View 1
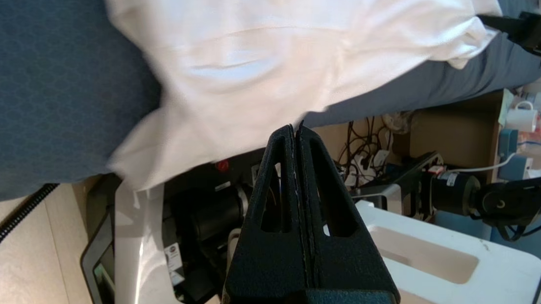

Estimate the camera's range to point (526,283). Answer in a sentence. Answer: That's 31.8 centimetres.
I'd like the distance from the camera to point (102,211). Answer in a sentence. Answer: The camera is 64.3 centimetres from point (102,211).
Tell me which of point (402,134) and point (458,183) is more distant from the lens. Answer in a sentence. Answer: Point (402,134) is farther.
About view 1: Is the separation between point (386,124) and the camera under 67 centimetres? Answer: no
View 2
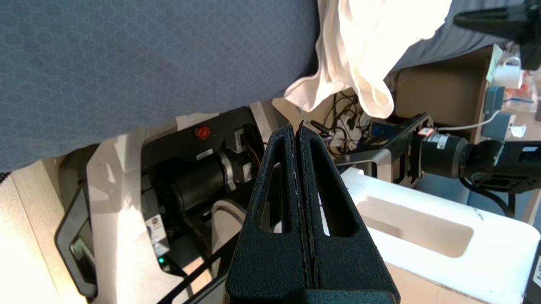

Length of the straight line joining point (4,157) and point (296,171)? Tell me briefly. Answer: Looks like 17.4 centimetres.
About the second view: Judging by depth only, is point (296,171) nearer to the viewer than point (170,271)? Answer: yes
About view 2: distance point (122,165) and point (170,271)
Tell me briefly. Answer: About 25.8 centimetres.
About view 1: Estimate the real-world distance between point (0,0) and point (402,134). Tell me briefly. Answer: About 166.6 centimetres.
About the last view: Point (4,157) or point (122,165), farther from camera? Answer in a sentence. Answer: Point (122,165) is further away.
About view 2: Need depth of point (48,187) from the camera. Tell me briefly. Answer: Looks like 65.4 centimetres.
